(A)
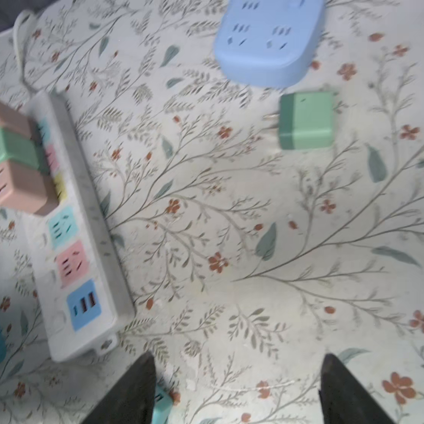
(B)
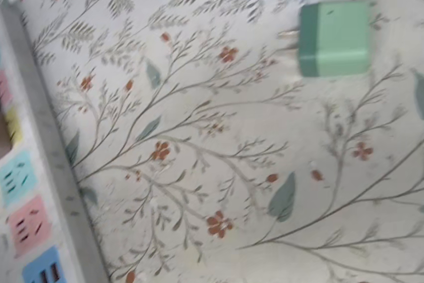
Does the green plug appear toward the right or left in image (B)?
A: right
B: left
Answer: A
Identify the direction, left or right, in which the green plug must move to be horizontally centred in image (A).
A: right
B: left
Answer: B
